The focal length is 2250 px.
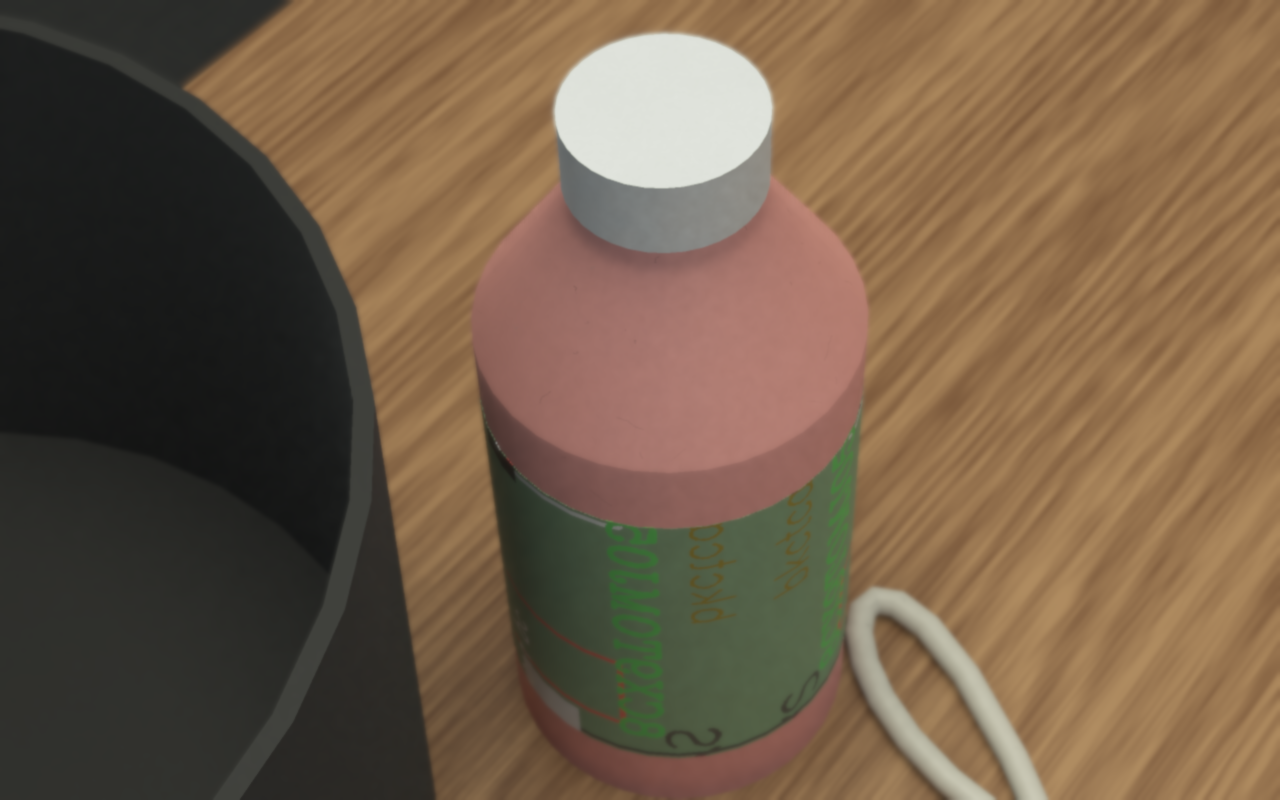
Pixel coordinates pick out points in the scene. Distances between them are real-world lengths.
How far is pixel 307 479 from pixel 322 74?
14.5 centimetres

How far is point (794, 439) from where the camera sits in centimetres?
32.9

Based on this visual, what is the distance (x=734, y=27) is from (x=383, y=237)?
10.1 centimetres

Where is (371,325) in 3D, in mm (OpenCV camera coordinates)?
(-56, -16, 474)

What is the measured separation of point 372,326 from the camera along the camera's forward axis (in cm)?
47.4

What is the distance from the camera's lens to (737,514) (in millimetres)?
337

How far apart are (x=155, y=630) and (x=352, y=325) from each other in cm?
12.5

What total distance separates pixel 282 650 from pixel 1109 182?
0.207 m

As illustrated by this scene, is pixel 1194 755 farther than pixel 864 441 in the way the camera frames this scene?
No

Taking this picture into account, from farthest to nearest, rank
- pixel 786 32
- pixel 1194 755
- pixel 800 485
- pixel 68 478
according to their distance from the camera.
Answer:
pixel 786 32 > pixel 68 478 > pixel 1194 755 > pixel 800 485

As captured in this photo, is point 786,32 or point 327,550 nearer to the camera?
point 327,550

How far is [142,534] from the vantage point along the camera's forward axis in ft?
1.435

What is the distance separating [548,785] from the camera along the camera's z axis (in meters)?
0.406

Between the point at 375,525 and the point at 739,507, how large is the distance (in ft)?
0.189

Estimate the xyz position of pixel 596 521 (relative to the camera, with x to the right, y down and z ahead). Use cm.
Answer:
(-0.7, 1.8, 33.9)

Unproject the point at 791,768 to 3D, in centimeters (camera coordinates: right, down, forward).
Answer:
(2.7, 6.6, 40.6)

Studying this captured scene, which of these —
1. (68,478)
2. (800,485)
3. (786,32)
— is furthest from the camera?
(786,32)

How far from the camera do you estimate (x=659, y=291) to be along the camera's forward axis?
31.6 cm

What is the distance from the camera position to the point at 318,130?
51.0 cm

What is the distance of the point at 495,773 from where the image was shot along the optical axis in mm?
408

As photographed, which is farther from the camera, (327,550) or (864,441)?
(864,441)

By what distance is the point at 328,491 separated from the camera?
1.308 feet

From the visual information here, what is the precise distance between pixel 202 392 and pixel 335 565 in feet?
0.428
